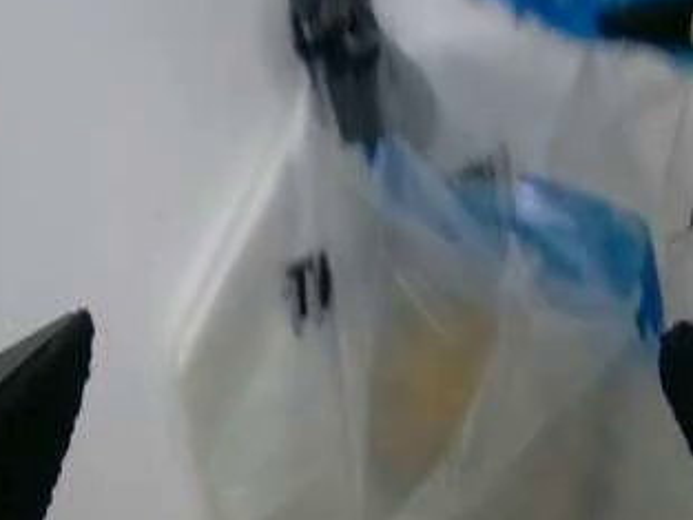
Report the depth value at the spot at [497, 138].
0.473 m.

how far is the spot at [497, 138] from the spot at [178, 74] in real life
0.205 m.

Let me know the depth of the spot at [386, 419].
0.428 m.

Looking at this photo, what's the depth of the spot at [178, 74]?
0.394 m.

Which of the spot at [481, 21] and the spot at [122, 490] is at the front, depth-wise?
The spot at [122, 490].

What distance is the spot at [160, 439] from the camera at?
0.383 m.

